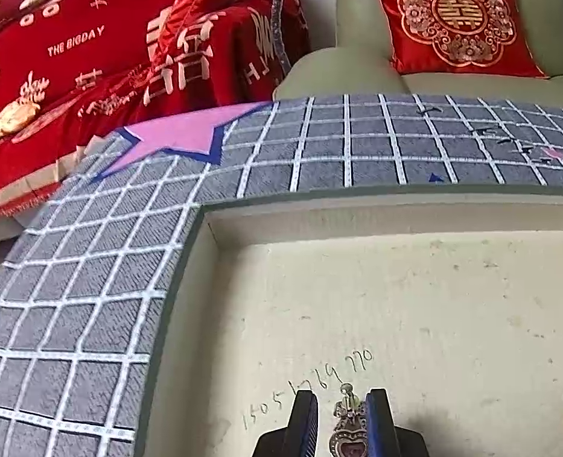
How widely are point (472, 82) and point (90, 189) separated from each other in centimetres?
78.9

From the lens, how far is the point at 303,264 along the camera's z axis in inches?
8.14

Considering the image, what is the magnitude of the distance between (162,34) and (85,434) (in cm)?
103.9

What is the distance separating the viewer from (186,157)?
347 millimetres

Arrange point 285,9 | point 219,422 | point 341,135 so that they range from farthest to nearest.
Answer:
point 285,9 > point 341,135 > point 219,422

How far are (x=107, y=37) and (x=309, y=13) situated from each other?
0.801 meters

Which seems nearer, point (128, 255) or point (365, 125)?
point (128, 255)

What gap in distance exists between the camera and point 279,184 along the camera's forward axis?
279 mm

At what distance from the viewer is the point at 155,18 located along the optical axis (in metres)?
1.214

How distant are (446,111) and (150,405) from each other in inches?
14.71

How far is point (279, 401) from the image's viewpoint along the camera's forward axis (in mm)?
147

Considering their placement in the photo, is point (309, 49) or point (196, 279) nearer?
point (196, 279)

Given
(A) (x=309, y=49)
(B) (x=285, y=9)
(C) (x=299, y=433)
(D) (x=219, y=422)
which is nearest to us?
(C) (x=299, y=433)

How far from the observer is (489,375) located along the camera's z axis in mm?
136

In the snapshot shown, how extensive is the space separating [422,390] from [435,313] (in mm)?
43

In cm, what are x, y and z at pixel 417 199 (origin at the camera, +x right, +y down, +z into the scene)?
(7.5, -1.8, 19.8)

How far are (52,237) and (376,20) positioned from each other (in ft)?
3.147

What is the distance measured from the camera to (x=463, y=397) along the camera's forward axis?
0.131 meters

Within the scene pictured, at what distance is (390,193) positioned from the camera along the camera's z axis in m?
0.200

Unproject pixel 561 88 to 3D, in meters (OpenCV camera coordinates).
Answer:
(0.652, -0.392, 0.685)

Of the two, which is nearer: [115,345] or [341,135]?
[115,345]

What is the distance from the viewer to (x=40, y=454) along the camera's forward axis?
0.143 metres

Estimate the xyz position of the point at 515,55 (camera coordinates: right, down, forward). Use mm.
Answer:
(564, -489, 754)
